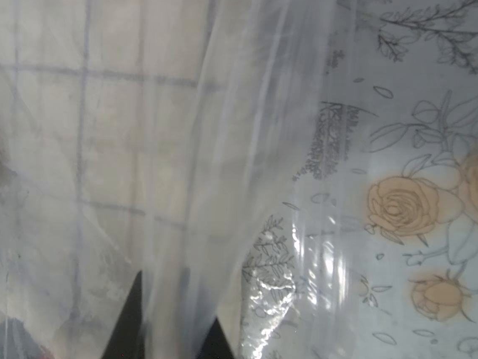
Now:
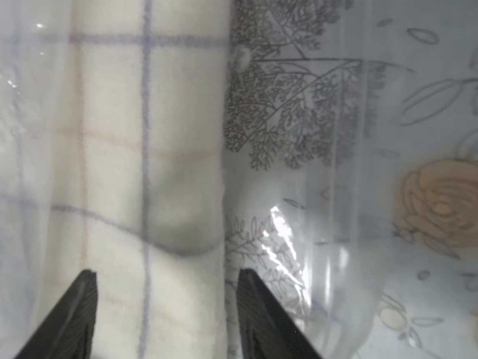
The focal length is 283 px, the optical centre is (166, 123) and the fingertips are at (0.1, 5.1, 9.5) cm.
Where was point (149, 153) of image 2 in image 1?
[196, 165]
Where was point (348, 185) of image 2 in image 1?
[331, 193]
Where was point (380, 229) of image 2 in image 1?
[352, 224]
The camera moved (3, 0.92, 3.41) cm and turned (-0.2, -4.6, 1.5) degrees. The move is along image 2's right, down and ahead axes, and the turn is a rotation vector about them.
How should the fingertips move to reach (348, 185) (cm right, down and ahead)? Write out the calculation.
Match in image 1: (331, 193)
Lens distortion: small
Corrected for the turn = (331, 193) rotated by (0.2, 4.6, -1.5) degrees = (365, 191)
Disparity in x = 365 - 348 = 17 px
Pixels from centre = 365 - 166 = 199 px
Depth = (focal length · move right - pixels from centre · move ahead) / disparity = (283 · 3 - 199 · 3.41) / 17 = (849 - 678.59) / 17 = 170.41 / 17 = 10.0 cm
Right of the camera ≈ 6.4 cm
Down from the camera ≈ 2.0 cm
Offset = (right, down, depth) - fingertips = (6.4, 2.0, 10.0) - (0.1, 5.1, 9.5) = (6.3, -3.1, 0.5) cm
If I closed now, would that point be between the fingertips? no
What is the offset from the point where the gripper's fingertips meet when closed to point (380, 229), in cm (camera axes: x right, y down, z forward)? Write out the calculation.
Match in image 1: (352, 224)
Lens distortion: small
Corrected for the turn = (352, 224) rotated by (0.2, 4.6, -1.5) degrees = (389, 223)
Disparity in x = 389 - 380 = 9 px, too small to triangulate
Depth by eye ≈ 10.1 cm
Right of the camera ≈ 7.6 cm
Down from the camera ≈ 3.5 cm
Offset = (right, down, depth) - fingertips = (7.6, 3.5, 10.1) - (0.1, 5.1, 9.5) = (7.5, -1.6, 0.6) cm
If I closed now, would that point be between the fingertips? no
